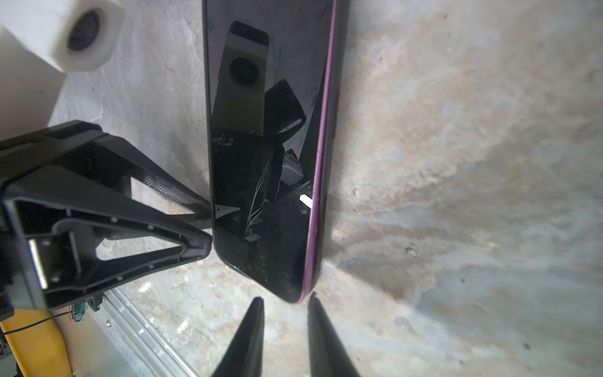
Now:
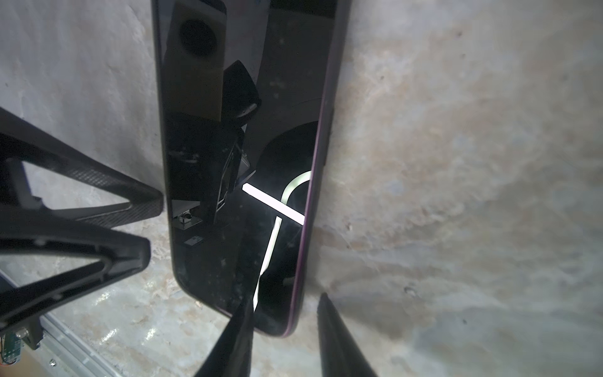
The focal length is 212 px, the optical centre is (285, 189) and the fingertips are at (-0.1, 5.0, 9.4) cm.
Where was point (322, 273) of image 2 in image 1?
[332, 236]
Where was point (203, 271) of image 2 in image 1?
[235, 240]
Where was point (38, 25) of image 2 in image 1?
[119, 40]
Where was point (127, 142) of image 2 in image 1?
[177, 127]
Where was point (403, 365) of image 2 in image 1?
[406, 326]
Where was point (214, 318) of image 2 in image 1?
[239, 281]
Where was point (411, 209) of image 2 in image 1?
[410, 173]
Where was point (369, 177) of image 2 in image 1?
[372, 146]
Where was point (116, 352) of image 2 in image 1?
[159, 315]
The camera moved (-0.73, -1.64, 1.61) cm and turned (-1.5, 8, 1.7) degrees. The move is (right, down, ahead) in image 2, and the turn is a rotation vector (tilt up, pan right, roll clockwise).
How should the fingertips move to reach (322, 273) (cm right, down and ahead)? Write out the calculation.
Same point in image 1: (332, 236)
Lens distortion: small
With the camera's turn undone = (332, 236) rotated by (1.5, -8, -1.7) degrees = (303, 228)
Parallax in y = 228 - 273 = -45 px
Pixels from centre = 228 - 189 = 39 px
Depth = (focal length * move down - pixels from centre * move ahead) / parallax = (212 * (-1.64) - 39 * 1.61) / (-45) = (-347.68 - 62.79) / (-45) = -410.47 / (-45) = 9.1 cm
Right of the camera: about 1.6 cm
Down from the camera: about 3.4 cm
Offset = (right, down, depth) - fingertips = (1.6, 3.4, 9.1) - (-0.1, 5.0, 9.4) = (1.7, -1.6, -0.3) cm
Is that point where the fingertips would close? maybe
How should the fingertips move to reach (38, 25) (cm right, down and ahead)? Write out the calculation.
Same point in image 1: (119, 40)
Lens distortion: small, but non-square pixels can throw off triangulation
Depth by eye: about 11.9 cm
Right of the camera: about -13.9 cm
Down from the camera: about -8.7 cm
Offset = (right, down, depth) - fingertips = (-13.9, -8.7, 11.9) - (-0.1, 5.0, 9.4) = (-13.8, -13.7, 2.5) cm
Is that point where the fingertips would close? no
